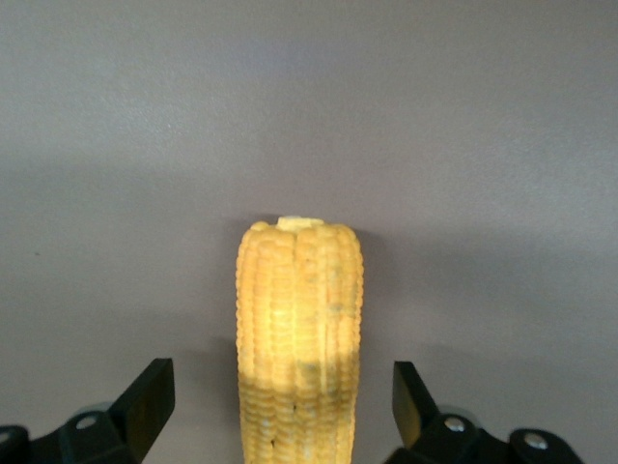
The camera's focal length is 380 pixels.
the cob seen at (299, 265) relative offset (hand frame):
0.006 m to the right, then 0.052 m up, then 0.025 m back
